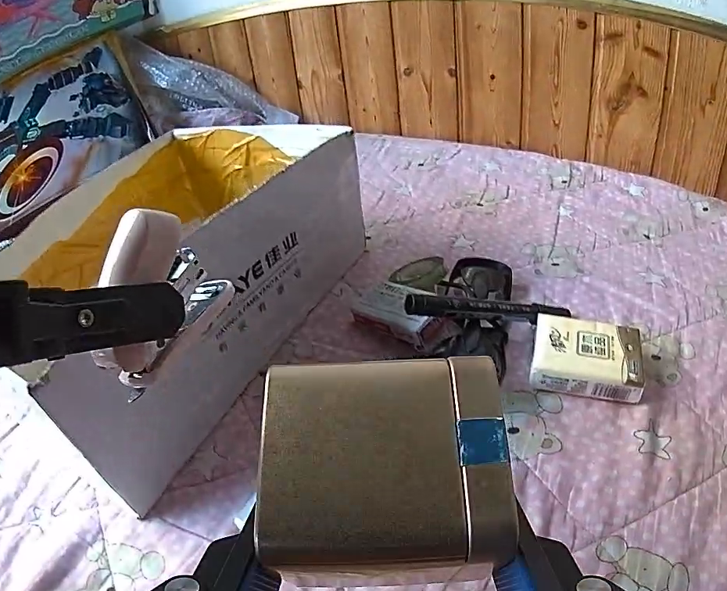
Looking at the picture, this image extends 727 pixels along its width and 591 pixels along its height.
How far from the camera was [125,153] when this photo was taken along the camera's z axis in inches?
27.92

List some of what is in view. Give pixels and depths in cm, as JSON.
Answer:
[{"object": "gold tin", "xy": [378, 460], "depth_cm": 9.6}, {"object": "pen", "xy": [481, 308], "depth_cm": 30.9}]

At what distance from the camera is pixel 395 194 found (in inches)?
21.33

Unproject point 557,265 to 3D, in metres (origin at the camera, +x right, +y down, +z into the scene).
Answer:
(0.171, -0.031, 0.402)

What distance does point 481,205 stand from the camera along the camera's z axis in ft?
1.642

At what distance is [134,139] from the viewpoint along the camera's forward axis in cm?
71.8

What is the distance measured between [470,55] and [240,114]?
407mm

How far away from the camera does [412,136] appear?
70.0cm

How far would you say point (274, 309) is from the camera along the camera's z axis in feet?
1.108

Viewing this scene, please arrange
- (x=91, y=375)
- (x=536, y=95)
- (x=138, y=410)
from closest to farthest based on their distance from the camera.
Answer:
(x=91, y=375) < (x=138, y=410) < (x=536, y=95)

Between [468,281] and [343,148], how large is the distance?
14.3 cm

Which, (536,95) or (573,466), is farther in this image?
(536,95)

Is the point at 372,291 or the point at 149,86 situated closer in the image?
the point at 372,291

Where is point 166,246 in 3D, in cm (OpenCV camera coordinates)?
(-7.5, -2.1, 17.4)

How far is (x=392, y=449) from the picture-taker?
0.097 metres

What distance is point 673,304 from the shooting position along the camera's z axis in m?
0.348

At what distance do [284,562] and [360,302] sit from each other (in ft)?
0.931

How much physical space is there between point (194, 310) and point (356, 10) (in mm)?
602
